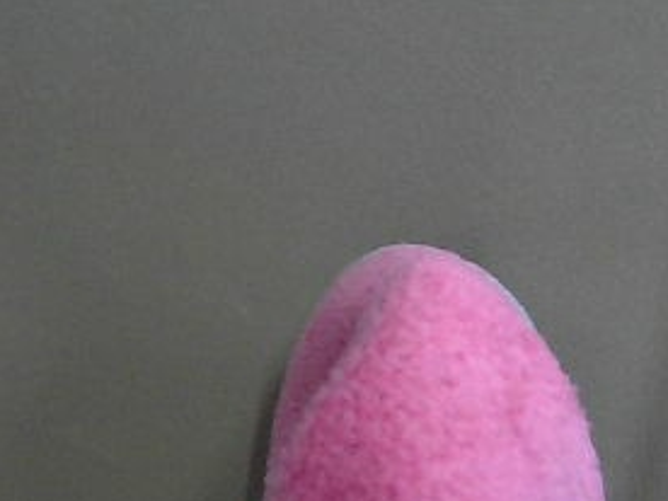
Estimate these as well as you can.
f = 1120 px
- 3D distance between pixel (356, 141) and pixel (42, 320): 9 cm
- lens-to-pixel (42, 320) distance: 27 cm
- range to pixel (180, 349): 27 cm
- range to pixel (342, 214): 26 cm
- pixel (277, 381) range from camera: 27 cm
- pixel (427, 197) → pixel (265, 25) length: 6 cm
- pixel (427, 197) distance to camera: 26 cm
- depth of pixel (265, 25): 26 cm
